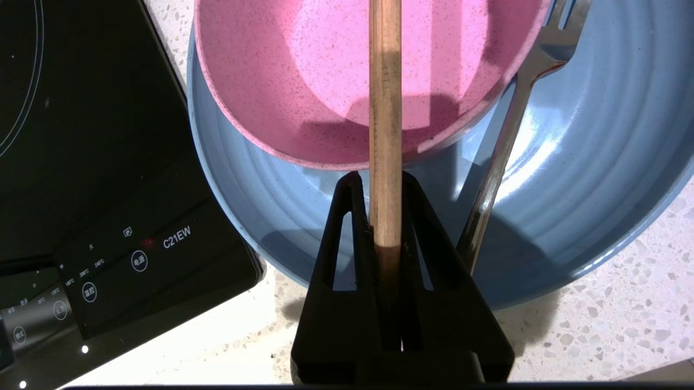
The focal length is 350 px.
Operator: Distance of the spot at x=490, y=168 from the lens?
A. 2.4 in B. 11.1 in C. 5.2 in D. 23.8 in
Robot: C
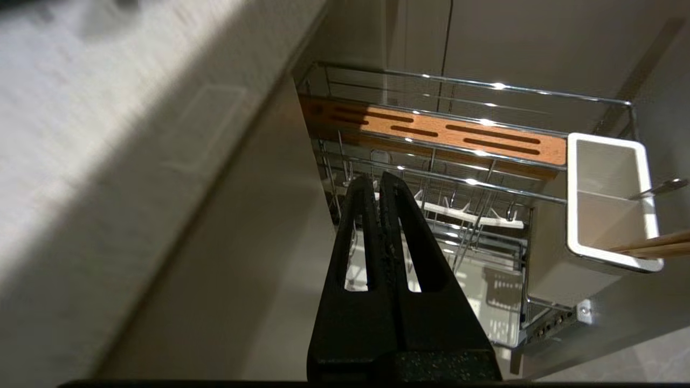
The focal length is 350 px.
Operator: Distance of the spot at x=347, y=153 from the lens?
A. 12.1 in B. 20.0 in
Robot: B
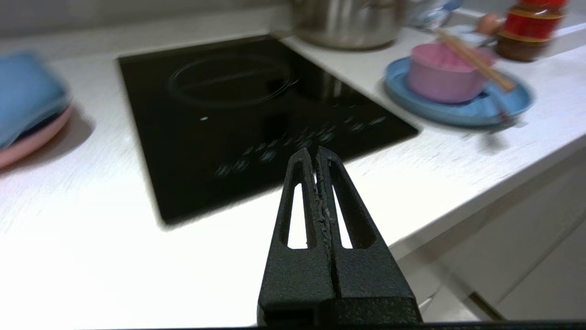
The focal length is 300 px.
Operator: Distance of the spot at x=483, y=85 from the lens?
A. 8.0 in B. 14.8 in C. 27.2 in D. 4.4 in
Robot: B
